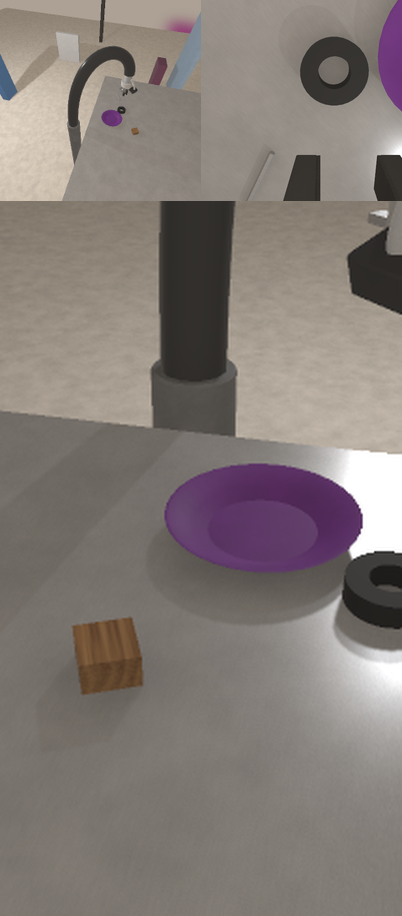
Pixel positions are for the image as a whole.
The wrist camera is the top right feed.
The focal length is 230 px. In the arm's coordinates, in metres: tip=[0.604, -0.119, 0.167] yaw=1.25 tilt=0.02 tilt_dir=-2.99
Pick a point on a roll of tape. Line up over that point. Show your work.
Roll of tape: at (341, 89)
Spot straight below the gripper: (331, 75)
Offset right in the picture ≈ 0.010 m
Offset up in the picture ≈ -0.010 m
Picture right, in the arm's axes = (cos(yaw), sin(yaw)) = (cos(1.25), sin(1.25)) = (0.315, 0.949)
Picture up, in the arm's axes = (-sin(yaw), cos(yaw)) = (-0.949, 0.315)
Move = offset right × picture right + offset up × picture up = 0.010 × (0.315, 0.949) + (-0.010) × (-0.949, 0.315) = (0.013, 0.006) m
Goal = tip + move = (0.604, -0.119) + (0.013, 0.006) = (0.617, -0.113) m
Length of the move = √(0.013² + 0.006²) = 0.014 m
Lined up before the move (within 0.02 m)? 0.014 < 0.02, so yes
